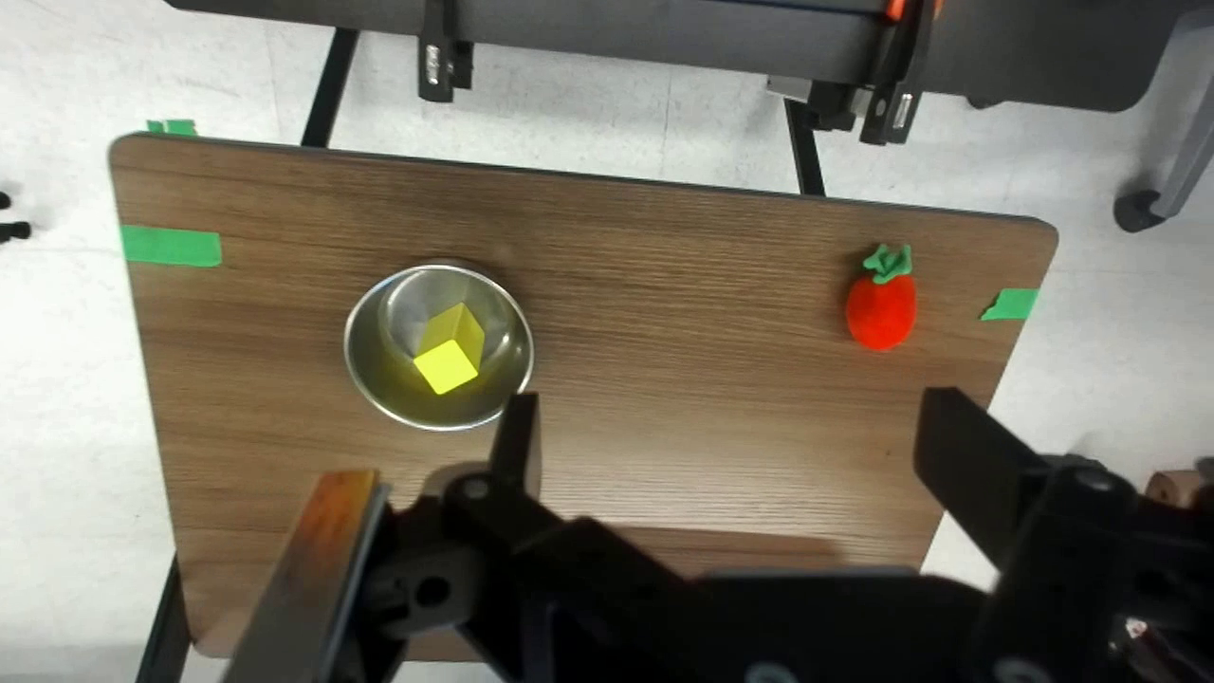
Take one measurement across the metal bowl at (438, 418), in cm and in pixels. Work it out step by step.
Real size ≈ 12.1 cm
Edges: (381, 411), (496, 284)
Apparent size = √((496 − 381)² + (411 − 284)²) = 171 px
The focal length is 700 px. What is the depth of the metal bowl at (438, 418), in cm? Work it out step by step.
Distance from the camera = focal length × real size / apparent size = 700 × 12.1 / 171 = 49.5 cm
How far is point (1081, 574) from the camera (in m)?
0.089
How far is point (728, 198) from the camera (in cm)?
47.5
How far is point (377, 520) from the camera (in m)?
0.105
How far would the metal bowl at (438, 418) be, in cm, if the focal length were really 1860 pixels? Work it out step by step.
Distance from the camera = focal length × real size / apparent size = 1860 × 12.1 / 171 = 131.6 cm
